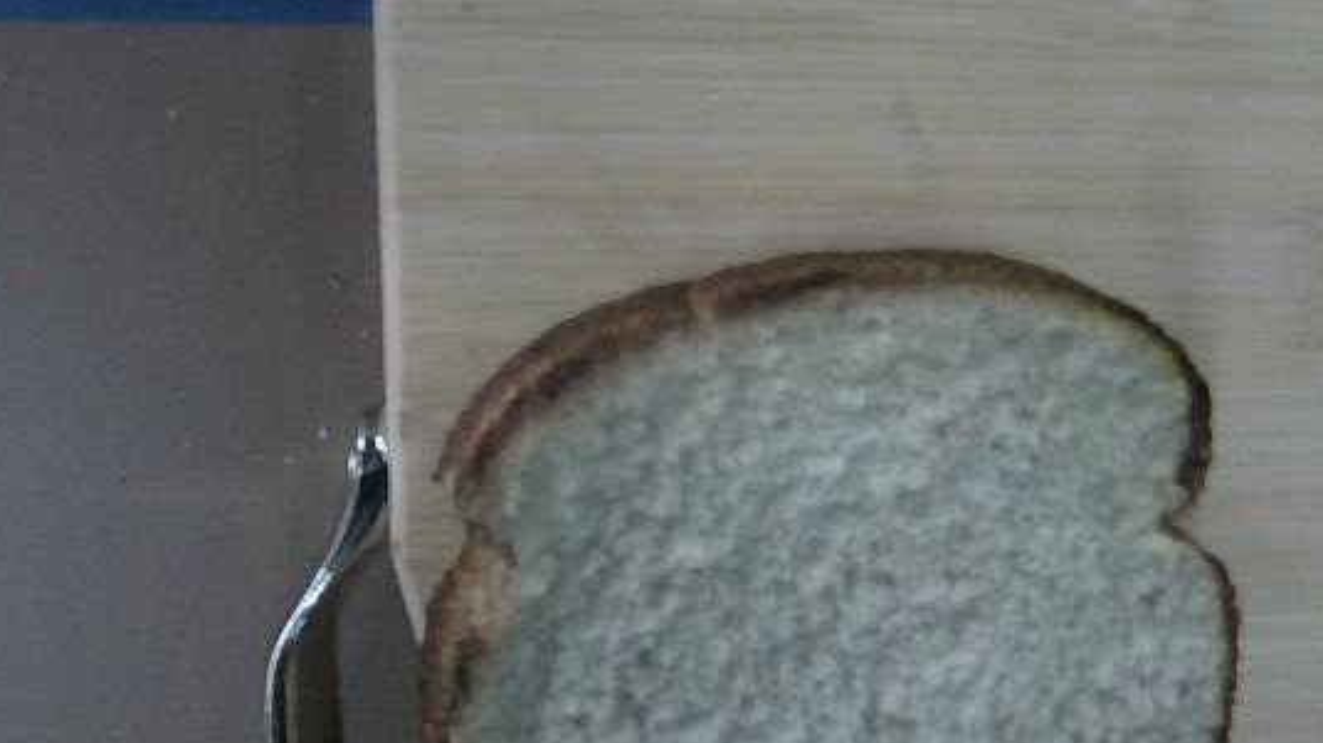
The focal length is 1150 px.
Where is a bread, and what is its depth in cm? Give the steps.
Position in the image: (825, 549)
Endpoints: (428, 635), (1235, 635)
Size in the image = 1235 − 428 = 807 px
Physical size ≈ 10.3 cm
Depth = focal length × physical size ÷ size in the image = 1150 × 10.3 ÷ 807 = 14.7 cm
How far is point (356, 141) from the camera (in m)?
0.146
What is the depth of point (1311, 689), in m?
0.164
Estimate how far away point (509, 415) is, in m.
0.132
